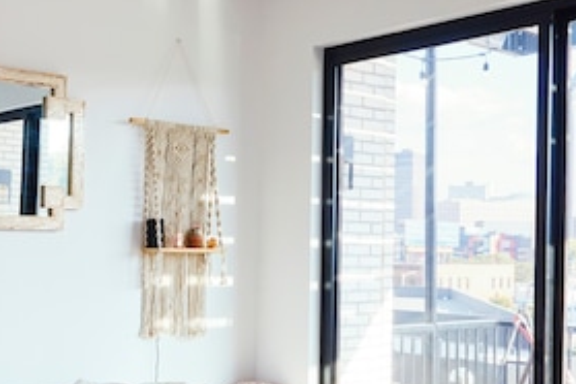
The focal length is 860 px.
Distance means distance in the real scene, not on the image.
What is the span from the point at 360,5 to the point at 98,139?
139 centimetres

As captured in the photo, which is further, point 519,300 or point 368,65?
point 368,65

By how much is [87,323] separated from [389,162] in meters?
1.61

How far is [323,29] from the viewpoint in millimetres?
4350

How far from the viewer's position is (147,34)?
412cm

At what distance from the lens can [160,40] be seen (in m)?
4.17

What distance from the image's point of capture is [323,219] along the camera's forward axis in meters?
4.38

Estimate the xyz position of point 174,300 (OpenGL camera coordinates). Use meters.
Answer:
(-0.55, -0.52, -4.13)

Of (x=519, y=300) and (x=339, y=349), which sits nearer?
(x=519, y=300)

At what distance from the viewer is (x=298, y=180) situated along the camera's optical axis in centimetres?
441

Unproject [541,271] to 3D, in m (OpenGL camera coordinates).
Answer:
(0.98, -0.32, -3.58)

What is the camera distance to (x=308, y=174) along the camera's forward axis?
436cm

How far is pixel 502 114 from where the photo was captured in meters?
3.81

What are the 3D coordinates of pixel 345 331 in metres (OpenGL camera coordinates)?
(0.28, -0.69, -4.33)

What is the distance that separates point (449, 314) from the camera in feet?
12.9

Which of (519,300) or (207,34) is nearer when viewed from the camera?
(519,300)

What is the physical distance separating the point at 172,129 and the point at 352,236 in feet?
3.38

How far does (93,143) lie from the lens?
386 centimetres

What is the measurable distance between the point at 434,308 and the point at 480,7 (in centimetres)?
131

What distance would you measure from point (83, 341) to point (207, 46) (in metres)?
1.62

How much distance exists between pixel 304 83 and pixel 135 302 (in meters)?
1.39
